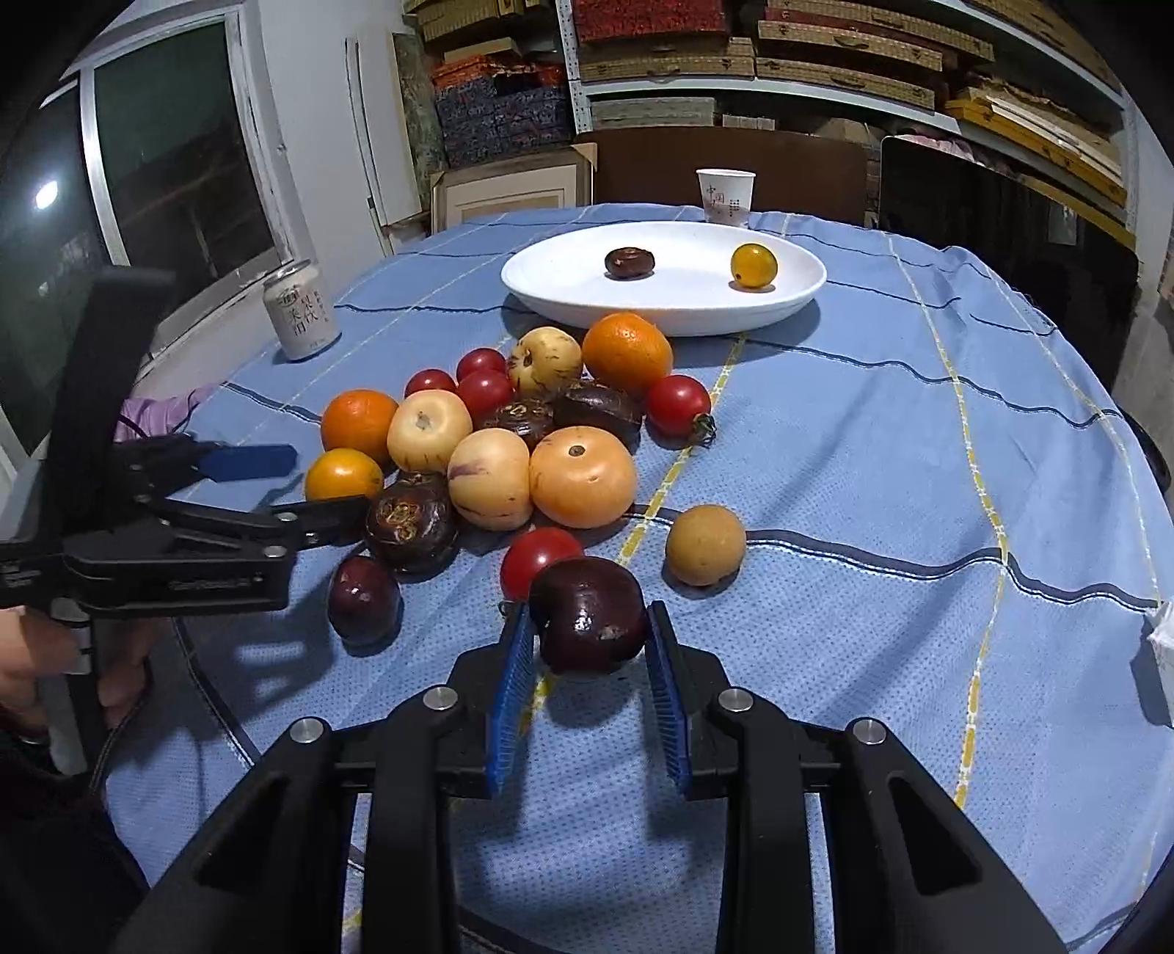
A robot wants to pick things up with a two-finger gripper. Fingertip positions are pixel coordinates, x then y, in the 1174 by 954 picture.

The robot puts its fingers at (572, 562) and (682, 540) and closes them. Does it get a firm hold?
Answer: No

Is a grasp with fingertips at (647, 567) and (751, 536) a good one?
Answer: Yes

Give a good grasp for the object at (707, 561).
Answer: [[635, 547], [770, 564]]

